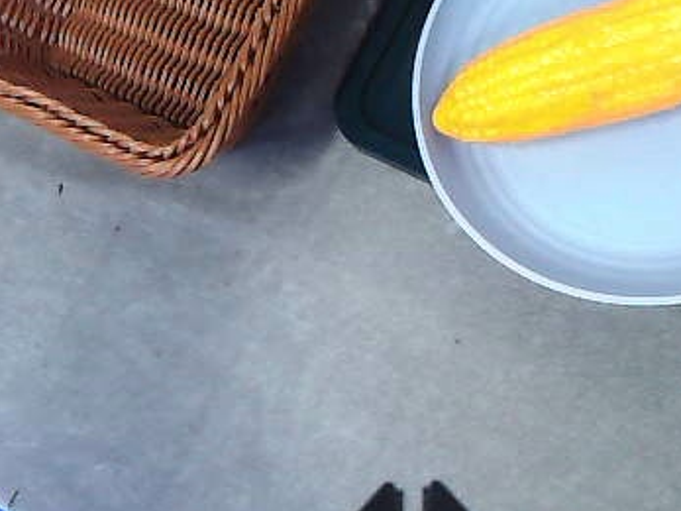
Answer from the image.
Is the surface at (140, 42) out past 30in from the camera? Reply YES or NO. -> NO
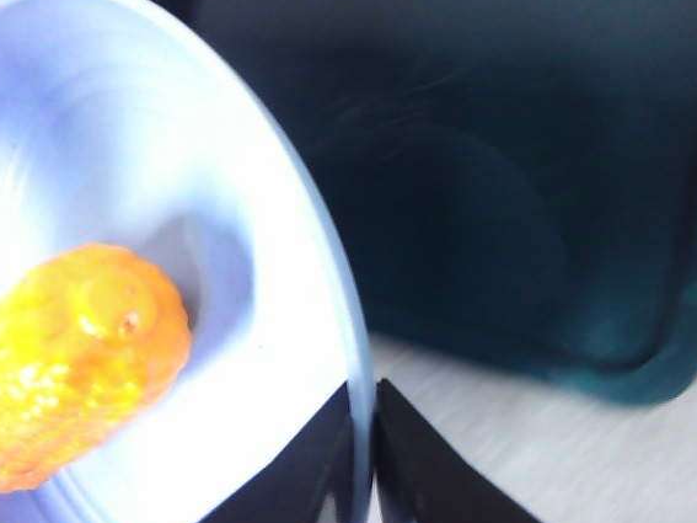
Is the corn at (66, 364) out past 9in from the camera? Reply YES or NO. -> NO
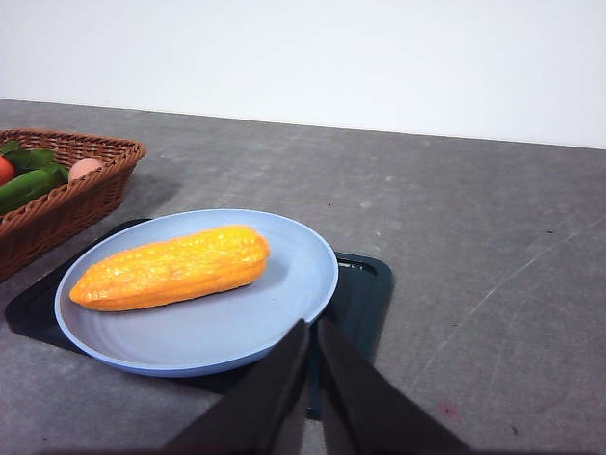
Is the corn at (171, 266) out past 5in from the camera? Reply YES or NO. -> YES
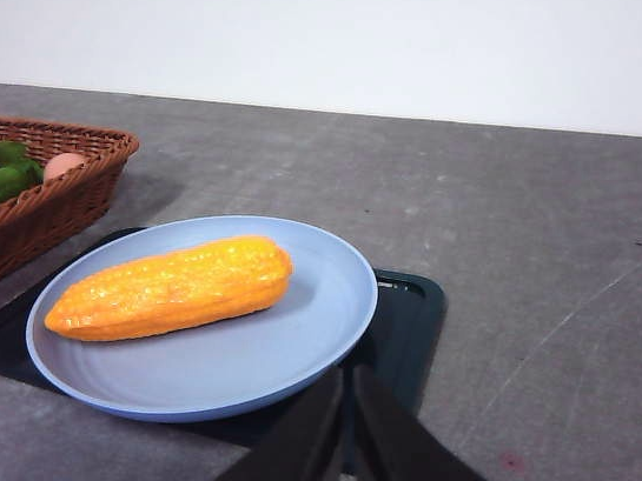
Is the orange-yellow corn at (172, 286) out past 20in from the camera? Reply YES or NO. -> NO
